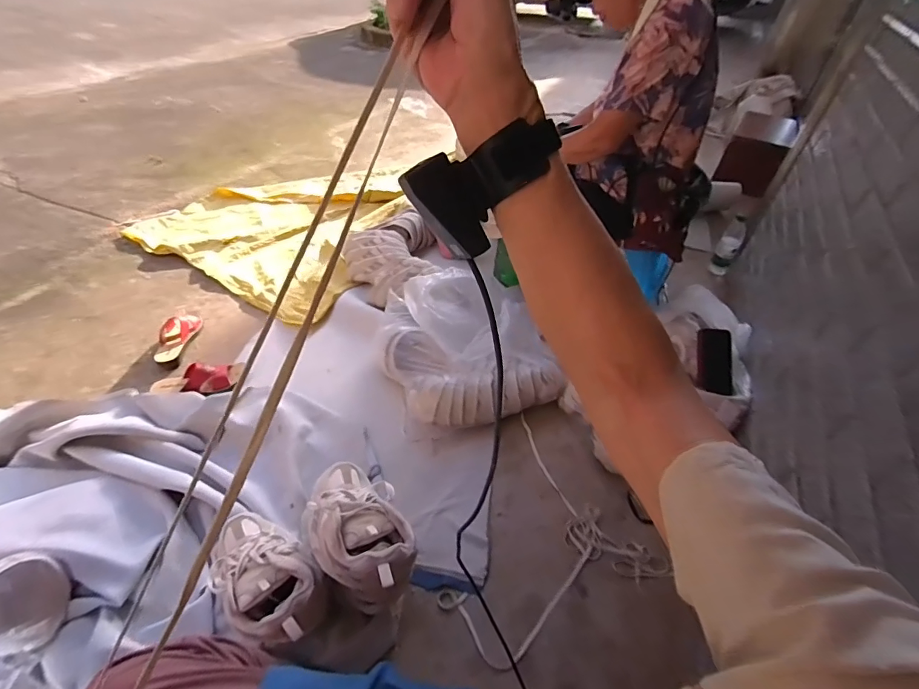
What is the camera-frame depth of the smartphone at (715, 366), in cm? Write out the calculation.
Edges: (715, 328), (715, 394)
Actual size across the line of sight ≈ 14.8 cm
Size in the image = 394 − 328 = 66 px
Focal length ≈ 450 px
Distance from the camera = focal length × actual size / size in the image = 450 × 14.8 / 66 = 100.9 cm
